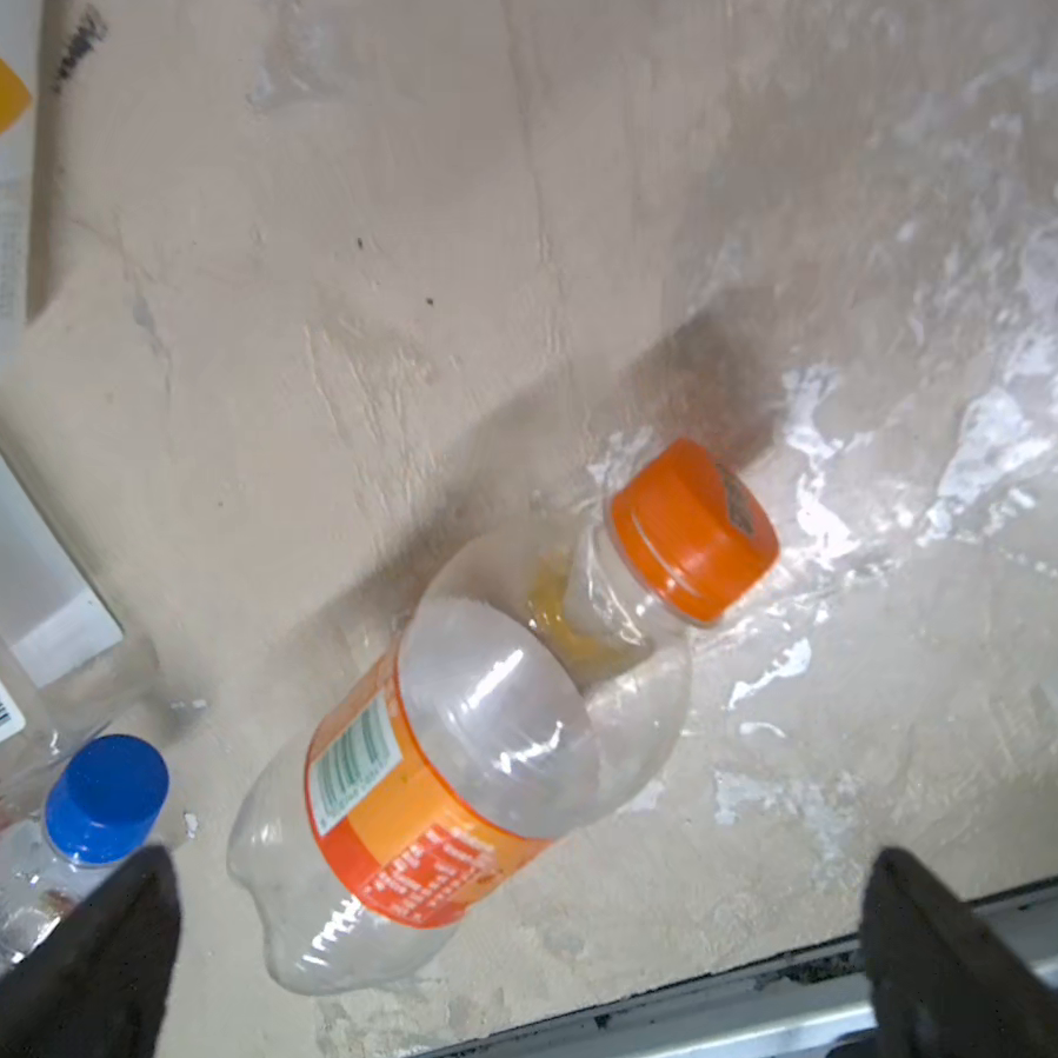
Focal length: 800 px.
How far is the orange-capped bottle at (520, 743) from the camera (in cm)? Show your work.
True size ≈ 5.3 cm
Endpoints: (405, 628), (595, 818)
Size in pixels = √((595 − 405)² + (818 − 628)²) = 269 px
Distance = focal length × true size / size in pixels = 800 × 5.3 / 269 = 15.8 cm
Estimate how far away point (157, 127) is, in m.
0.201
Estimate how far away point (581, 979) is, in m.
0.245
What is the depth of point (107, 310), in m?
0.224
